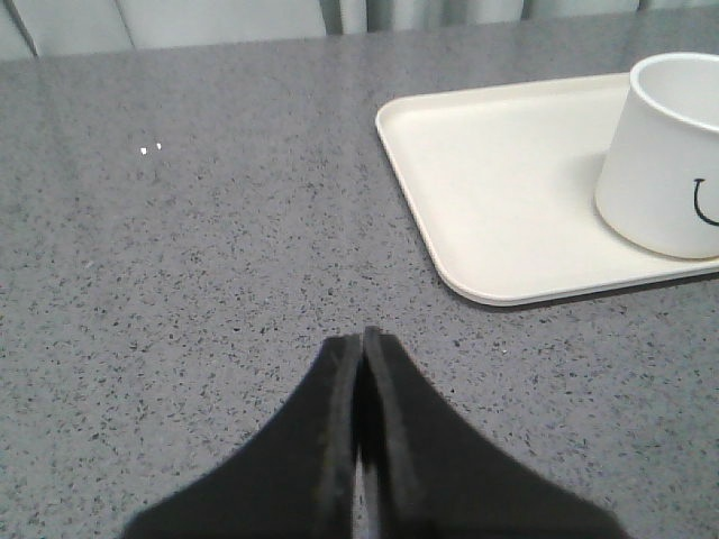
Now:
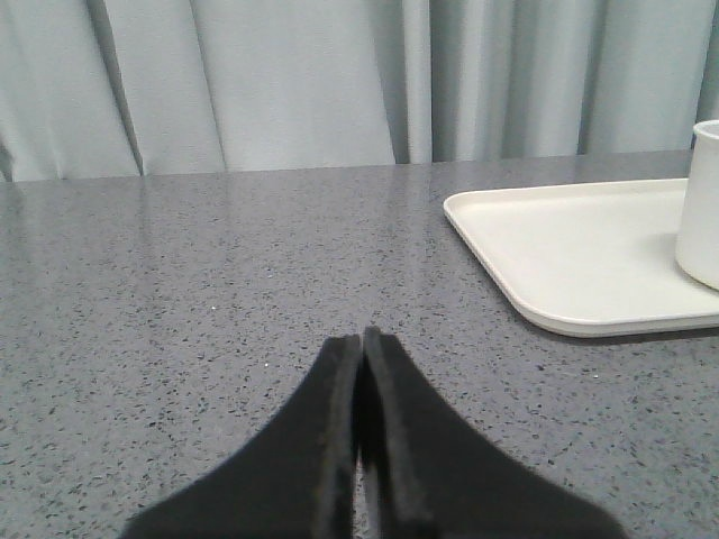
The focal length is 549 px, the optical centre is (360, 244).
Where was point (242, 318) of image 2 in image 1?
[171, 290]
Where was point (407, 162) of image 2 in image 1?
[339, 31]
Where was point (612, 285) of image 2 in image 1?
[533, 231]
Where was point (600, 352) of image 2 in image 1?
[511, 320]
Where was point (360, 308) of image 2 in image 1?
[290, 271]
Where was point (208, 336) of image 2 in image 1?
[138, 317]
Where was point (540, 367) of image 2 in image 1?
[457, 343]
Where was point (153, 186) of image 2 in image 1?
[51, 80]
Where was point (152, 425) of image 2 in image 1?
[96, 437]
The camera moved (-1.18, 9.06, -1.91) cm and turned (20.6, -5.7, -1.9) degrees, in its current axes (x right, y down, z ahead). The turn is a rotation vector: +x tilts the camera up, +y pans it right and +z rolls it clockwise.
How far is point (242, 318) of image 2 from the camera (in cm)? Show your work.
Same point in image 1: (171, 290)
Lens distortion: small
With the camera's turn undone = (171, 290) rotated by (-20.6, 5.7, 1.9) degrees = (210, 494)
Parallax in y = 494 − 318 = 176 px
Pixels from centre = 494 − 244 = 250 px
Depth = (focal length × move down − pixels from centre × move ahead) ÷ parallax = (549 × 9.06 − 250 × (-1.91)) ÷ 176 = (4973.94 − (-477.5)) ÷ 176 = 5451.44 ÷ 176 = 31.0 cm
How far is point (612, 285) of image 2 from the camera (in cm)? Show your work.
Same point in image 1: (533, 231)
Lens distortion: small
With the camera's turn undone = (533, 231) rotated by (-20.6, 5.7, 1.9) degrees = (606, 447)
Parallax in y = 447 − 285 = 162 px
Pixels from centre = 447 − 244 = 203 px
Depth = (focal length × move down − pixels from centre × move ahead) ÷ parallax = (549 × 9.06 − 203 × (-1.91)) ÷ 162 = (4973.94 − (-387.73)) ÷ 162 = 5361.67 ÷ 162 = 33.1 cm
